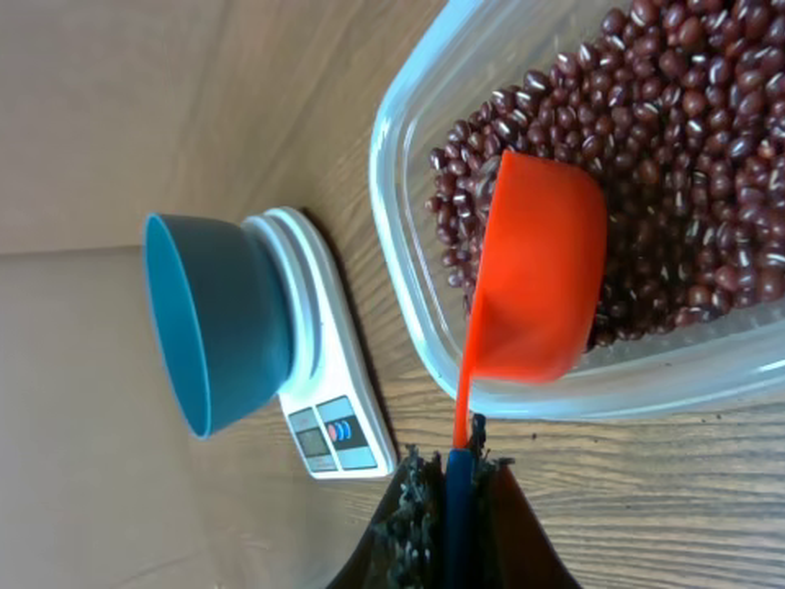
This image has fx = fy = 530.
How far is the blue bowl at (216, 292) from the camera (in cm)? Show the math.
Real size ≈ 13.7 cm
Edge pixels: (196, 219), (244, 414)
Size in the image = √((244 - 196)² + (414 - 219)²) = 201 px
Depth = focal length · real size / size in the image = 530 · 13.7 / 201 = 36.1 cm
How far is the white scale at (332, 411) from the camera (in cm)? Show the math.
Real size ≈ 21.0 cm
Edge pixels: (268, 212), (354, 478)
Size in the image = √((354 - 268)² + (478 - 212)²) = 280 px
Depth = focal length · real size / size in the image = 530 · 21.0 / 280 = 39.8 cm
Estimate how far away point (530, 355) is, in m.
0.131
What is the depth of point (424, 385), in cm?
33.1
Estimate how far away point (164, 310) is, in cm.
44.8
